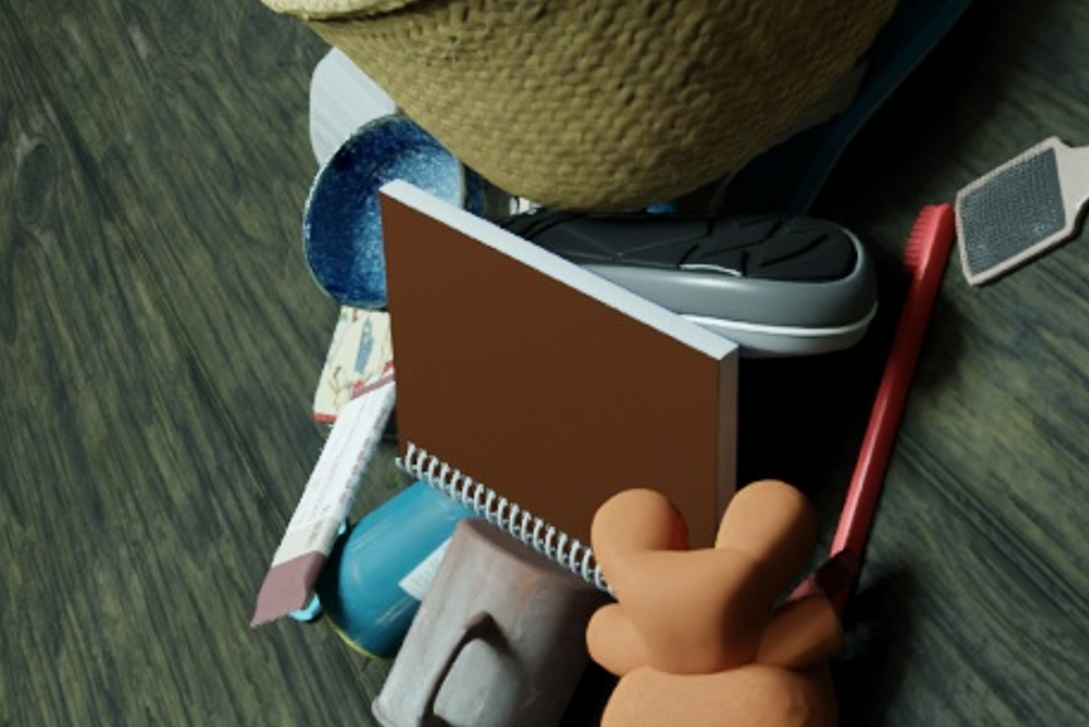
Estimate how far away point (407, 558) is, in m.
1.14
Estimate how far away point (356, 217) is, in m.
1.21
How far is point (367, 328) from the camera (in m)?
1.29
